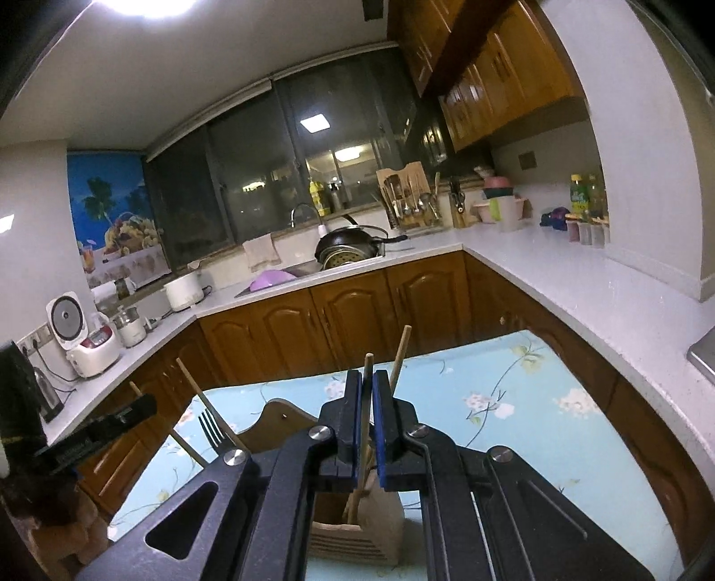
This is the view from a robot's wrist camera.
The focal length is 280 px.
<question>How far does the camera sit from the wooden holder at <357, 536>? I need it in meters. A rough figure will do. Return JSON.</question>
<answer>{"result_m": 0.15}</answer>
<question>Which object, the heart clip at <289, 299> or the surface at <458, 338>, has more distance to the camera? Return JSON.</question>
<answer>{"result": null}</answer>
